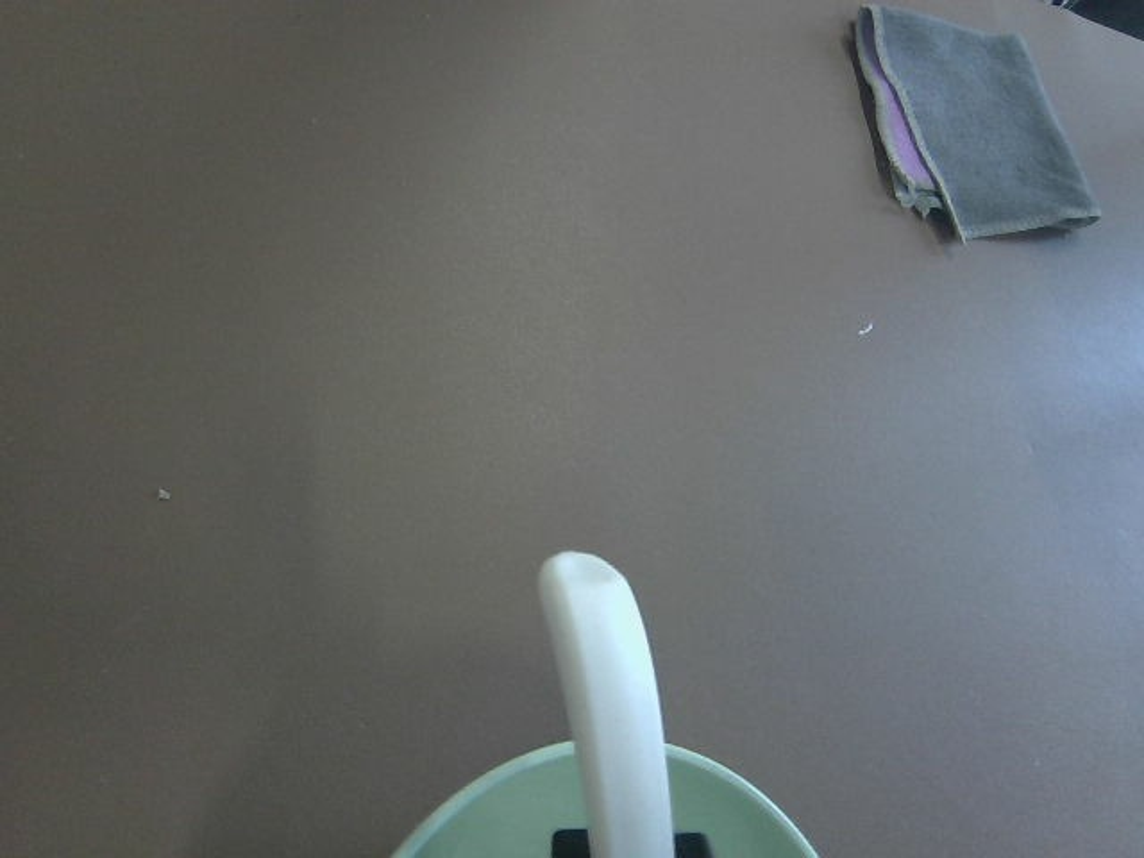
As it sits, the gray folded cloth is 1.5 cm tall.
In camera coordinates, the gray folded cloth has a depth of 42.5 cm.
